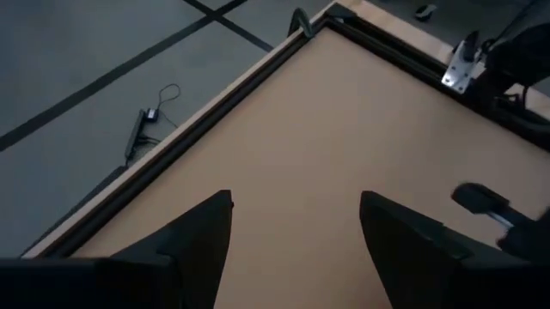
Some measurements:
the point at [422, 76] distance from viewpoint:
24 inches.
deeper object, the point at [290, 71] vs the point at [41, 15]:
The point at [41, 15].
estimated depth of the point at [161, 176]:
16 inches.
nearest pick (the point at [124, 57], the point at [284, 91]):
The point at [284, 91].
the point at [370, 69] camera distance:
24 inches.
